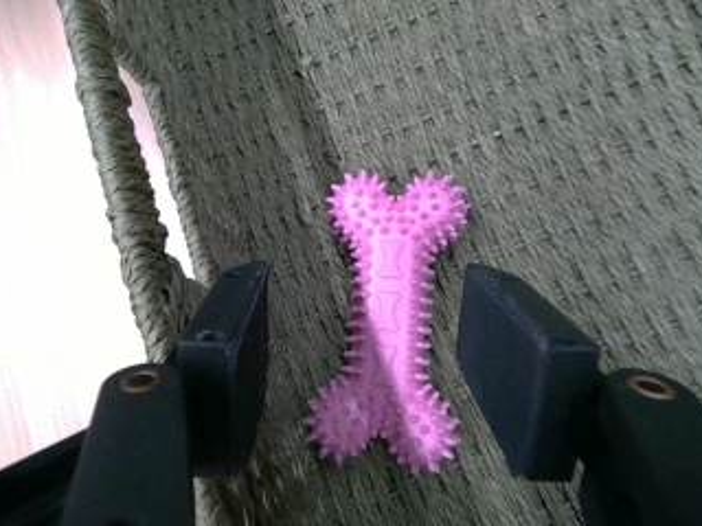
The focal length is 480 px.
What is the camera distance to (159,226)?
116mm

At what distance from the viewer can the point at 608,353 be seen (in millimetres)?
202

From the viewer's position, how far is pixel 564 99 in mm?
222

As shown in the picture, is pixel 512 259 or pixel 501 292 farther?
pixel 512 259

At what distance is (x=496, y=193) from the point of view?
8.60 inches

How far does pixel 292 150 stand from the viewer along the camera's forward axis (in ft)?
0.76

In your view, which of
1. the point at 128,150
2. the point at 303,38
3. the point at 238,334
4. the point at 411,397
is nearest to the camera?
the point at 238,334

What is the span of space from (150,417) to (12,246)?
245 millimetres

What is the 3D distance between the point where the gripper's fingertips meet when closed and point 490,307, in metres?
0.03

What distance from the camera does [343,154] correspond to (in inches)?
8.98

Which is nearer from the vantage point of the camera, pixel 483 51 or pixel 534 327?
pixel 534 327

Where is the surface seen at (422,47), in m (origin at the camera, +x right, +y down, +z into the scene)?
(0.034, -0.106, 0.235)

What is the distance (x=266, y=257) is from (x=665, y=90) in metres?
0.19

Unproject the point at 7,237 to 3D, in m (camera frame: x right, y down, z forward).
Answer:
(-0.187, -0.014, 0.246)

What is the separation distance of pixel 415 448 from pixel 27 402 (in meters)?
0.20

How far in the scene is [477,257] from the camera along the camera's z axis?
0.703 ft

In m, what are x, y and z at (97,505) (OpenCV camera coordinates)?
(-0.026, 0.025, 0.046)

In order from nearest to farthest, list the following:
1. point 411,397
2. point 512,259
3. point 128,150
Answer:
point 128,150 < point 411,397 < point 512,259

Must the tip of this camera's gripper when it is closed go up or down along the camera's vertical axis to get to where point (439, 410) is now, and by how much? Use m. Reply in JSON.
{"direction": "down", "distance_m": 0.048}

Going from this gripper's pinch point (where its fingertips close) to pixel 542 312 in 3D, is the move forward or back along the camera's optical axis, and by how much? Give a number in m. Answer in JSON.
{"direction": "back", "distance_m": 0.029}

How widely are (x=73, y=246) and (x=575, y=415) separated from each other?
0.812 feet

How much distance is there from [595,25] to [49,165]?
28.6 centimetres

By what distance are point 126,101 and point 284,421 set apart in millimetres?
143

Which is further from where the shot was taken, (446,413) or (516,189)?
(516,189)

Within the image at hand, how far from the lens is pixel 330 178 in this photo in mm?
228

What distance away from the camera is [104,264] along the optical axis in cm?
23.8

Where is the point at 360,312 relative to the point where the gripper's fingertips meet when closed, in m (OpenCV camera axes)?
(0.003, 0.013, 0.076)
